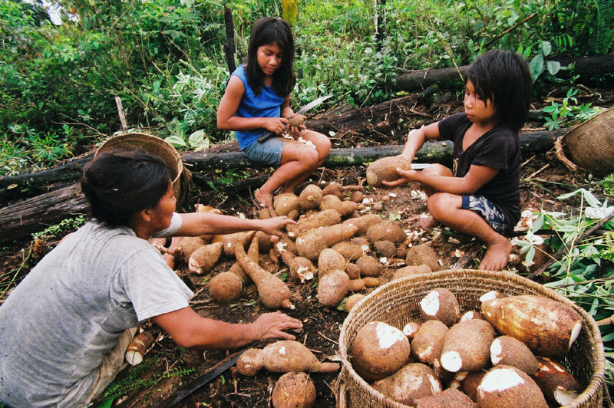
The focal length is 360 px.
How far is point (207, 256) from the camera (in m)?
2.639
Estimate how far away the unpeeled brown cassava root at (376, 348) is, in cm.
153.2
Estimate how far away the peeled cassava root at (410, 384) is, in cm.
148.9
